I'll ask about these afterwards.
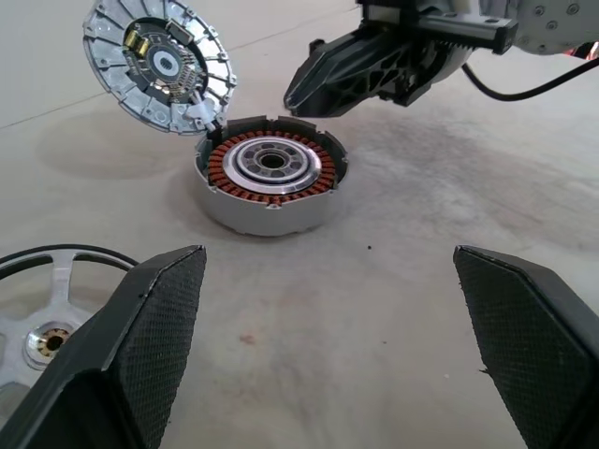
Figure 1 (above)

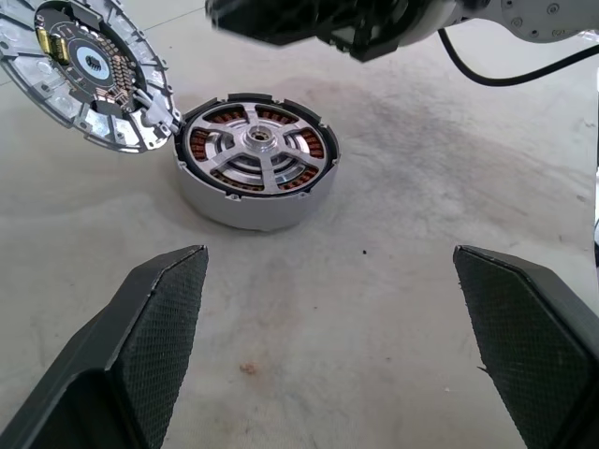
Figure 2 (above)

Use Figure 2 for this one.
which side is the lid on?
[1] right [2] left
[2] left
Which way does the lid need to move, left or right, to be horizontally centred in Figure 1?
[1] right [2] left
[1] right
